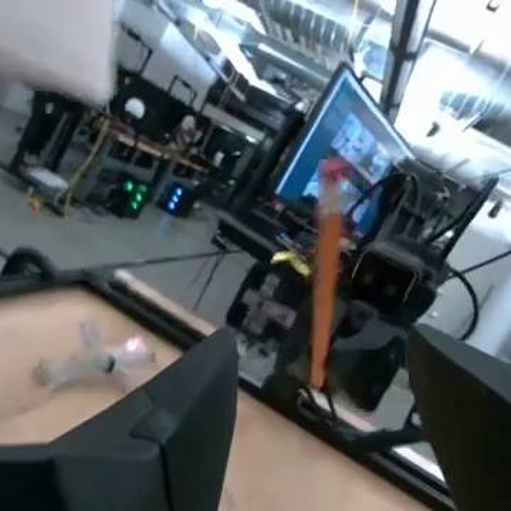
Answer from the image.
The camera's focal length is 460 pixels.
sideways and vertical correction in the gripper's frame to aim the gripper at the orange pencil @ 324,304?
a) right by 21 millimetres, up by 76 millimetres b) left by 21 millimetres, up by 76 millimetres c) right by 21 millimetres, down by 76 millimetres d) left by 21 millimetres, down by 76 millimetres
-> c
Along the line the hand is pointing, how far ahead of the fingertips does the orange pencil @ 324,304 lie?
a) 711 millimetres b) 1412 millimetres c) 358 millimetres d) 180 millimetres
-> d
